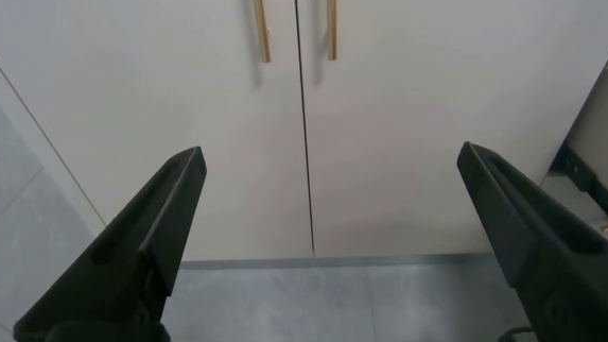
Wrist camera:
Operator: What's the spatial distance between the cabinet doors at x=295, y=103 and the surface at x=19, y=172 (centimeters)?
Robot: 42.6
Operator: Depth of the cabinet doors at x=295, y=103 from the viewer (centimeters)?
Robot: 47.5
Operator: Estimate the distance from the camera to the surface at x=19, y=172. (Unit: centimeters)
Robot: 50.9
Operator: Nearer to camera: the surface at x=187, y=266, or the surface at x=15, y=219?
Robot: surface at x=15, y=219
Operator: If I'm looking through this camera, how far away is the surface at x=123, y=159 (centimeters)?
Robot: 53.9
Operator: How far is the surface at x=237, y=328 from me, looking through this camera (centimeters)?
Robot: 73.7
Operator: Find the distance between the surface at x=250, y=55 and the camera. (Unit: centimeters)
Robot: 42.8
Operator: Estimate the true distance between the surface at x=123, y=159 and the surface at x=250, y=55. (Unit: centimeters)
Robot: 27.5
